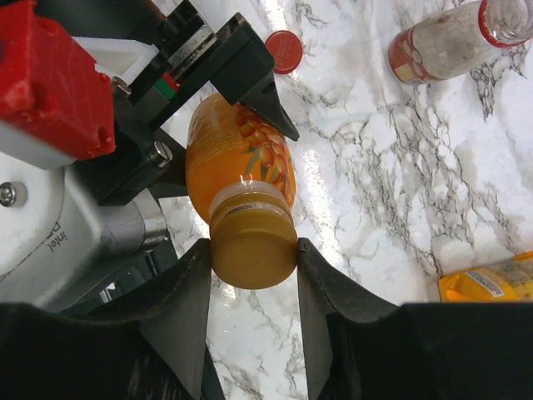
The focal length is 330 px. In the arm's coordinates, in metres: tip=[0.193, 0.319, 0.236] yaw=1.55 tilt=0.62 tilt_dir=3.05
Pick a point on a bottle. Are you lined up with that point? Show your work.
Bottle: at (239, 172)
Going straight down, the gripper lands at: (255, 244)
Error right in the picture ~ -0.007 m
Error up in the picture ~ 0.031 m
Picture right, in the arm's axes = (cos(yaw), sin(yaw)) = (cos(1.55), sin(1.55)) = (0.021, 1.000)
Picture up, in the arm's axes = (-sin(yaw), cos(yaw)) = (-1.000, 0.021)
Move = error right * picture right + error up * picture up = -0.007 * (0.021, 1.000) + 0.031 * (-1.000, 0.021) = (-0.031, -0.006) m
Target = tip + move = (0.193, 0.319) + (-0.031, -0.006) = (0.162, 0.313) m
Distance to move = sqrt((-0.031)**2 + (-0.006)**2) = 0.032 m
Lined up (within 0.02 m)? 0.032 >= 0.02, so no
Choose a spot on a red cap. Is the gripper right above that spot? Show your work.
Red cap: at (284, 45)
Going straight down, the gripper lands at: (255, 244)
Error right in the picture ~ 0.033 m
Error up in the picture ~ 0.126 m
Picture right, in the arm's axes = (cos(yaw), sin(yaw)) = (cos(1.55), sin(1.55)) = (0.021, 1.000)
Picture up, in the arm's axes = (-sin(yaw), cos(yaw)) = (-1.000, 0.021)
Move = error right * picture right + error up * picture up = 0.033 * (0.021, 1.000) + 0.126 * (-1.000, 0.021) = (-0.125, 0.036) m
Target = tip + move = (0.193, 0.319) + (-0.125, 0.036) = (0.068, 0.355) m
Distance to move = sqrt((-0.125)**2 + 0.036**2) = 0.130 m
Lined up (within 0.02 m)? 0.130 >= 0.02, so no
